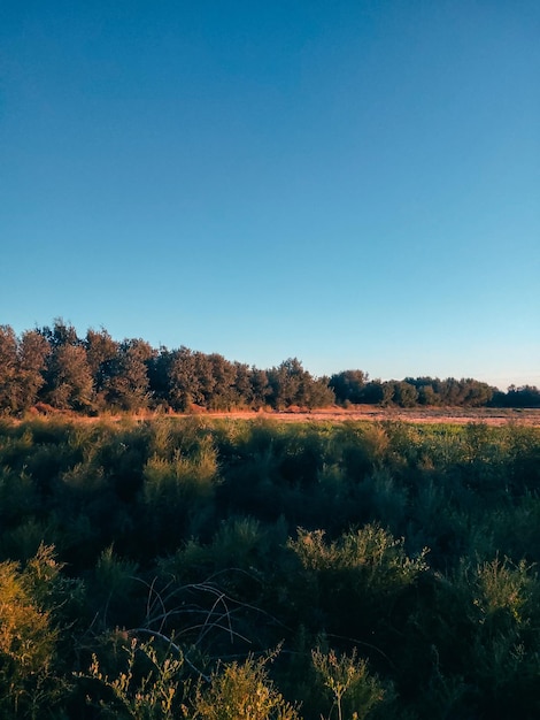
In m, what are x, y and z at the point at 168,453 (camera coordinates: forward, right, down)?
(10.23, -2.04, 1.88)

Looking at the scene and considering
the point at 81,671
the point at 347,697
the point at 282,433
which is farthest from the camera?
the point at 282,433

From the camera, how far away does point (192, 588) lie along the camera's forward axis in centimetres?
617

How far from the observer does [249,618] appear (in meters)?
5.76

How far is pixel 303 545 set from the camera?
5.74 metres

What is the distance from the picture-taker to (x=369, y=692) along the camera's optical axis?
153 inches

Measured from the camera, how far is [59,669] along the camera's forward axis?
459 centimetres

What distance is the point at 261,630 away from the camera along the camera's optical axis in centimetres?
557

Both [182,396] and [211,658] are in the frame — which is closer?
[211,658]

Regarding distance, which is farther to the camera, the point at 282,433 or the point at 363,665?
the point at 282,433

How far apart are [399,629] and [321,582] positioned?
92cm

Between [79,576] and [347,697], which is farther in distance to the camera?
[79,576]

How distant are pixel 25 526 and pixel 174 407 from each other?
37851 millimetres

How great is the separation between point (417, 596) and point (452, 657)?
0.82m

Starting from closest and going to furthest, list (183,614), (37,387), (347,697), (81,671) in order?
(347,697) < (81,671) < (183,614) < (37,387)

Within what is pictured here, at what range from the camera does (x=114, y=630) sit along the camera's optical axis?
5172 mm

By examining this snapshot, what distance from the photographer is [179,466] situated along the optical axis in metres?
8.72

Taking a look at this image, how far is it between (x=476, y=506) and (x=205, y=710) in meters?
6.25

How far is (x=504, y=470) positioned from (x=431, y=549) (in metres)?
3.29

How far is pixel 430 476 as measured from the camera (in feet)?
30.5

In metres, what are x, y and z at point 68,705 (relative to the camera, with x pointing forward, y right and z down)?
(4.38, -1.73, 2.97)

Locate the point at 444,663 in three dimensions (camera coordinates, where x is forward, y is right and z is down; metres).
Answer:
(4.66, 1.59, 2.77)

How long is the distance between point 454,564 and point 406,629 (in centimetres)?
124
